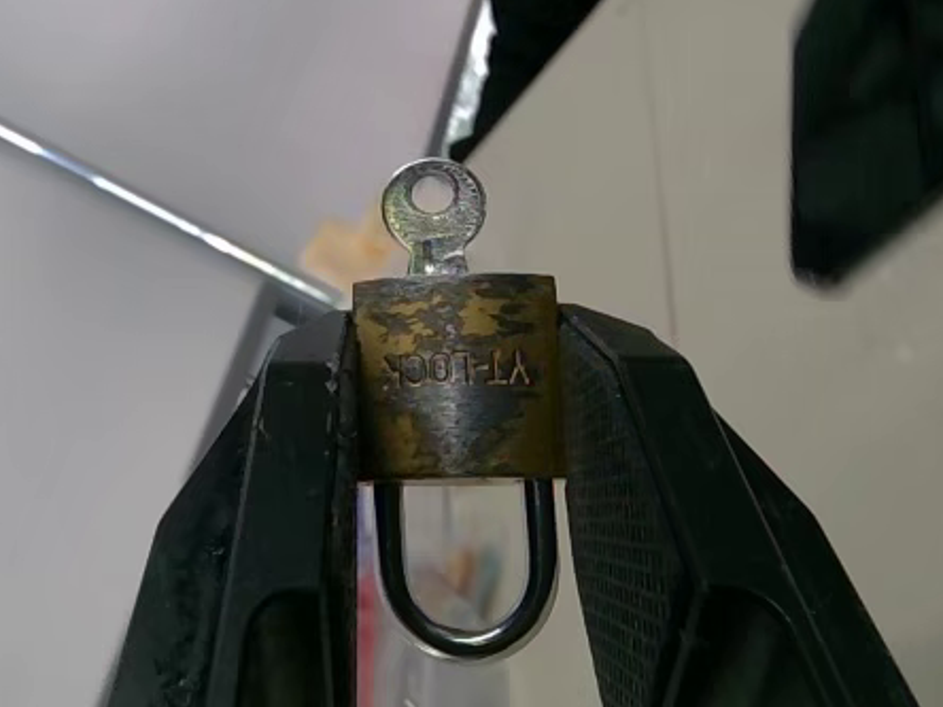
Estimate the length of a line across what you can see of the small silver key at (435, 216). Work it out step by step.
Real size ≈ 1.3 cm
Endpoints: (383, 216), (485, 216)
Size in the image = 485 − 383 = 102 px
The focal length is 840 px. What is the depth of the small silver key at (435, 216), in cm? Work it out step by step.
Distance = focal length × real size / size in the image = 840 × 1.3 / 102 = 10.7 cm
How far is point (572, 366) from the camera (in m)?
0.089
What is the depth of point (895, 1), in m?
0.079
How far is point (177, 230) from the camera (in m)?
0.989
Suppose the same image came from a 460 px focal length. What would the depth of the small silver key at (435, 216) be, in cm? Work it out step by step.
Distance = focal length × real size / size in the image = 460 × 1.3 / 102 = 5.9 cm
